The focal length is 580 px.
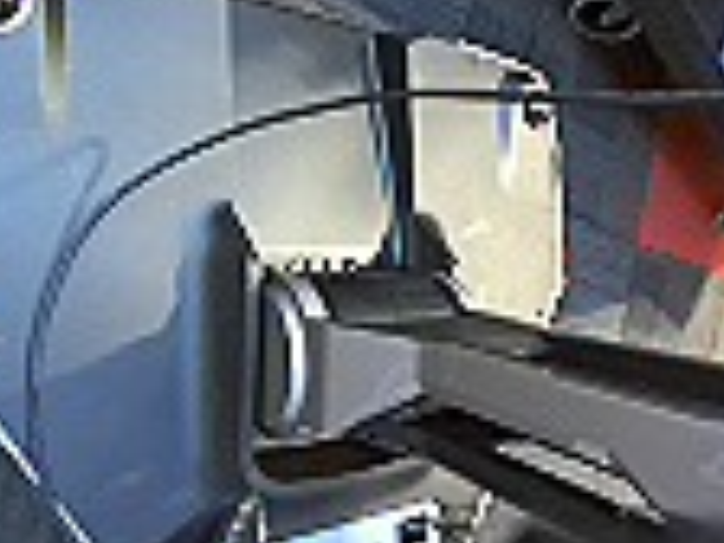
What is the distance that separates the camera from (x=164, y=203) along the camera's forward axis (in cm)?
41.5

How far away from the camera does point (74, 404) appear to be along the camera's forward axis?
1.300 feet

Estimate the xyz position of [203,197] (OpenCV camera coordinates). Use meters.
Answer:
(-0.120, -0.056, 0.433)

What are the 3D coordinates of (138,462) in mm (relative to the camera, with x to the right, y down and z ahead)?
(-169, 145, 429)

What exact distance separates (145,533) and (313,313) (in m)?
0.222

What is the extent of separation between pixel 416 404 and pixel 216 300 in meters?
0.184

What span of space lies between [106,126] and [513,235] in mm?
443

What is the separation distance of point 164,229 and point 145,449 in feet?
0.549

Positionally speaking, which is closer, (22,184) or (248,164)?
(22,184)

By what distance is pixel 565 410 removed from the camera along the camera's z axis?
259mm

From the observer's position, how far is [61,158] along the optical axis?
371mm

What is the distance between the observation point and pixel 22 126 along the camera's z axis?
14.13 inches

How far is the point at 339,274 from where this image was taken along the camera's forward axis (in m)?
0.450

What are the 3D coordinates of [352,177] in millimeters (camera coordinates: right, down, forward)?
(-10, -90, 557)

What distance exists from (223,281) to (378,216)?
0.628 feet

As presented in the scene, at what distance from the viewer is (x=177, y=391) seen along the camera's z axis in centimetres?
43.9

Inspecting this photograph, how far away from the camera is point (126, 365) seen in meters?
0.413

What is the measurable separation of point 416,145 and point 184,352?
11.69 inches

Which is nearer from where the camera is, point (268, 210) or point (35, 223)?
point (35, 223)

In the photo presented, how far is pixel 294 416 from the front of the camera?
0.395 meters
